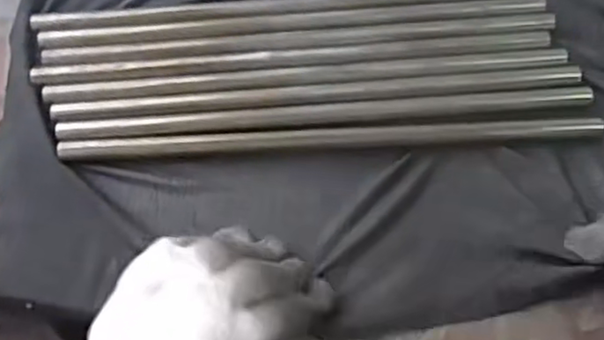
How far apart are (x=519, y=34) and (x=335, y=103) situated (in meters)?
0.134

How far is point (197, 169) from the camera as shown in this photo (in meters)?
0.434

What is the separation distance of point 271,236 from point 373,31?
6.36 inches

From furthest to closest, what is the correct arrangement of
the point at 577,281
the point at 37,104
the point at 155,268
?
the point at 37,104 > the point at 577,281 > the point at 155,268

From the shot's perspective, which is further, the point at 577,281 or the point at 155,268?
the point at 577,281

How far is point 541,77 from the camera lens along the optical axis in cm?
44.1

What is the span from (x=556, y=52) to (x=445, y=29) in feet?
0.243

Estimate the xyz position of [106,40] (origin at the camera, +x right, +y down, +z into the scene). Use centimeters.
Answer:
(-13.5, -8.9, 45.0)

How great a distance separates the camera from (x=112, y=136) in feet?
1.410

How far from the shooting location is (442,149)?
437 millimetres

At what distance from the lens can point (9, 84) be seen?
0.454 m

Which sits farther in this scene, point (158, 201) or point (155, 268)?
point (158, 201)

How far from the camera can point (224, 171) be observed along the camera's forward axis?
0.434 metres

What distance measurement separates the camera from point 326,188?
0.426m

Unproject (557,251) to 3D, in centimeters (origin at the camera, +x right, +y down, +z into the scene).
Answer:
(15.4, 4.9, 40.3)

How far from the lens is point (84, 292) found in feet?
1.318

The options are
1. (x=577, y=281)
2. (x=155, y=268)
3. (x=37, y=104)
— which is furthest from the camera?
(x=37, y=104)

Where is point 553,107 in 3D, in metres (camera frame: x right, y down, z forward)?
(0.164, -0.041, 0.435)

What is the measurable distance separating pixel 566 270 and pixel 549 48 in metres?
0.150

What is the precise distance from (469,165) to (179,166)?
0.622 feet

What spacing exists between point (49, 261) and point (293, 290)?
0.156 metres

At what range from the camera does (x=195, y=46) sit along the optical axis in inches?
17.84

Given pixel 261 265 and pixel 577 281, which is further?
pixel 577 281
